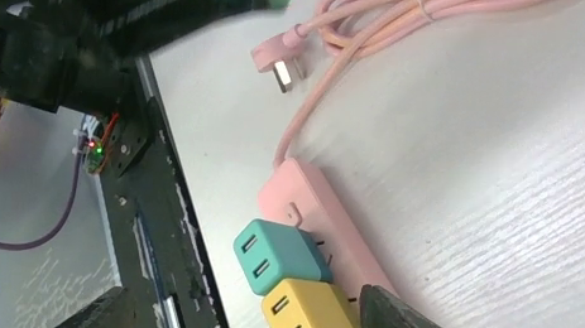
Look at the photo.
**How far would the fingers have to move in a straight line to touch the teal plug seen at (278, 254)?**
approx. 0.142 m

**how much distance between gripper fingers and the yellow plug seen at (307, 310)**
approx. 0.125 m

